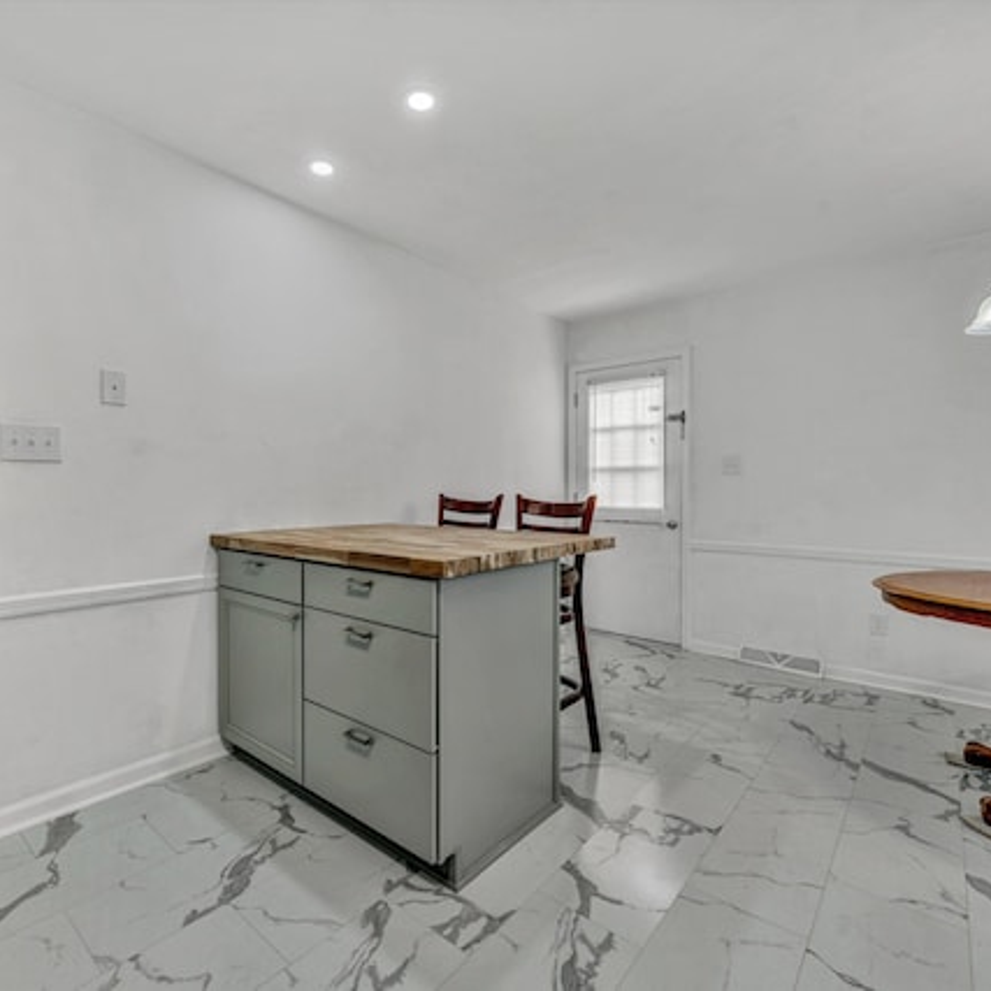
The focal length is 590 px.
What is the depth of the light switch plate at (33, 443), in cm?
188.7
